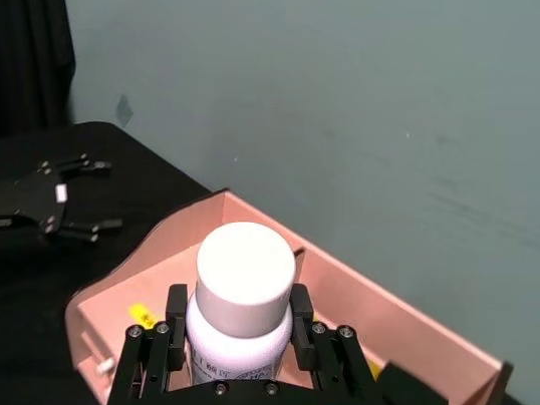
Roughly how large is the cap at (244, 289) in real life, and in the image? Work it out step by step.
Actual size ~ 4.0 cm
Endpoints: (243, 337), (247, 222)
Apparent size = sqrt((247 - 243)**2 + (337 - 222)**2) = 115 px
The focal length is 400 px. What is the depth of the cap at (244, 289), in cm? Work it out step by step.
Distance = focal length * actual size / apparent size = 400 * 4.0 / 115 = 13.9 cm
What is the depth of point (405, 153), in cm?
41.8
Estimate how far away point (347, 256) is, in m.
0.513
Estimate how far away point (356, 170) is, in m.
0.467
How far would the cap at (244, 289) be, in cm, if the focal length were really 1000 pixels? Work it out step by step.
Distance = focal length * actual size / apparent size = 1000 * 4.0 / 115 = 34.8 cm
